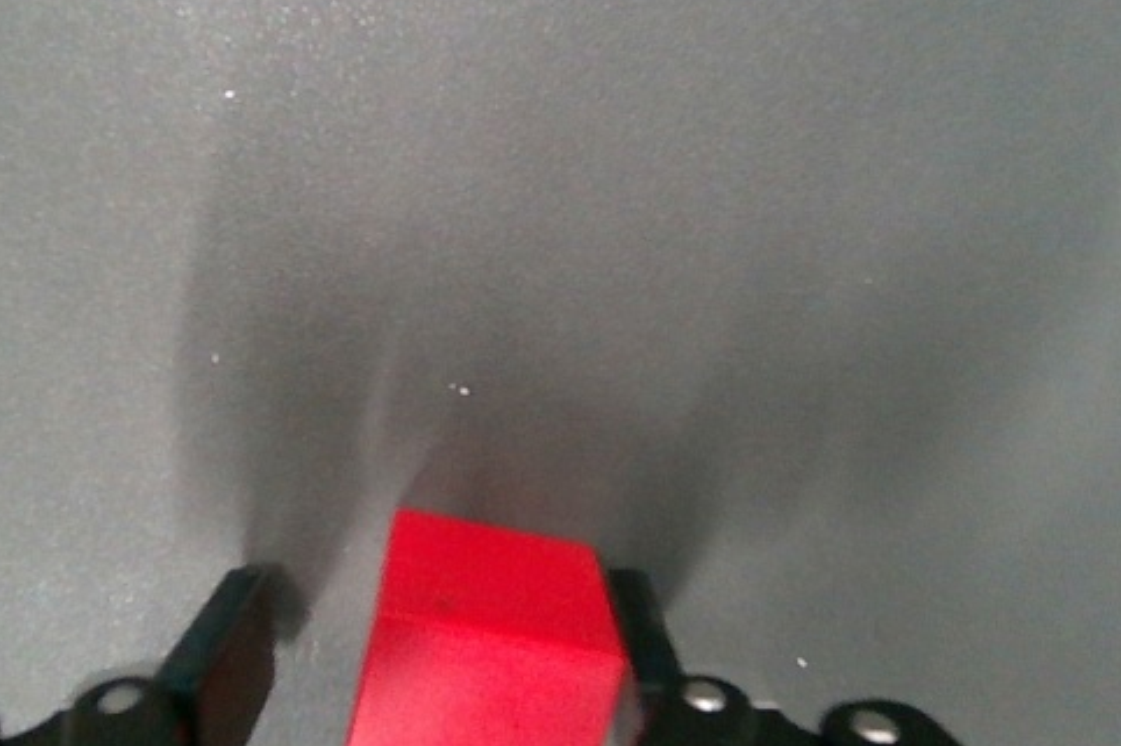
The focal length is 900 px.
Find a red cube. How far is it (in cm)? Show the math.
Position in the image: (494, 670)
Endpoints: (364, 668), (613, 717)
Size in pixels = √((613 - 364)² + (717 - 668)²) = 254 px
Physical size ≈ 3.3 cm
Distance = focal length × physical size / size in pixels = 900 × 3.3 / 254 = 11.7 cm
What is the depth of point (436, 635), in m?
0.114
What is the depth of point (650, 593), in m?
0.146
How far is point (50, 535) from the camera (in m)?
0.152
